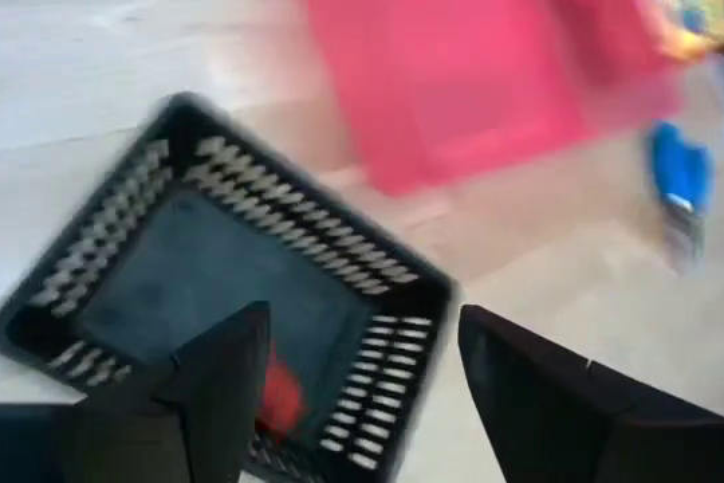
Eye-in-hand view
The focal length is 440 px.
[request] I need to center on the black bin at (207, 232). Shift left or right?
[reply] Left.
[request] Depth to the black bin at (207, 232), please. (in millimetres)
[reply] Approx. 220 mm.
